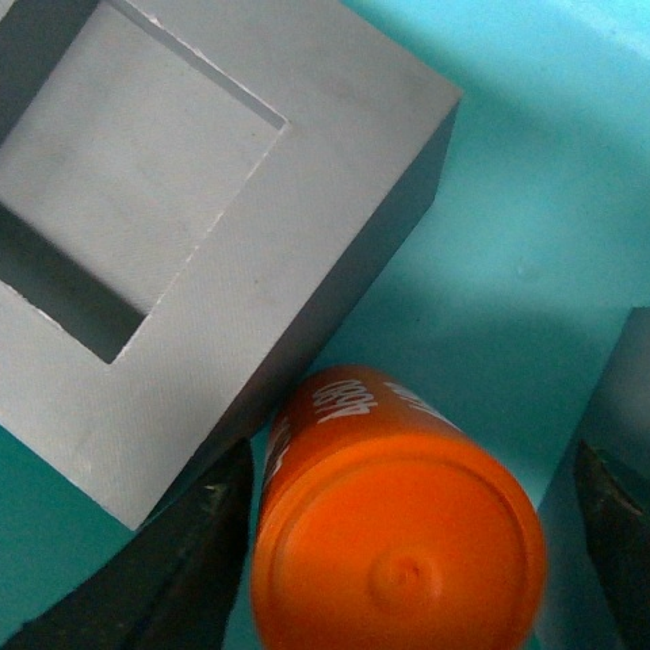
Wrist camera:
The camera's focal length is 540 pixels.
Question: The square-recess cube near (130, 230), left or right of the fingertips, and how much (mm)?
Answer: 50 millimetres to the left.

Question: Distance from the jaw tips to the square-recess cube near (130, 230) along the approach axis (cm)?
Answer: About 1.9 centimetres.

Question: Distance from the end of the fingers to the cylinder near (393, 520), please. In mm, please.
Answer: About 28 millimetres.

